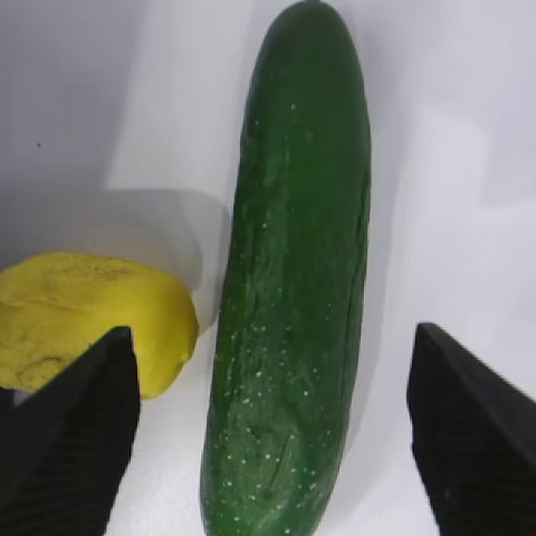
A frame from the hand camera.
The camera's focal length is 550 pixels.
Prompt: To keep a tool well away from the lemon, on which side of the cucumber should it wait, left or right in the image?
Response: right

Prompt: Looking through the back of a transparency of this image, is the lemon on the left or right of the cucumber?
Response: right

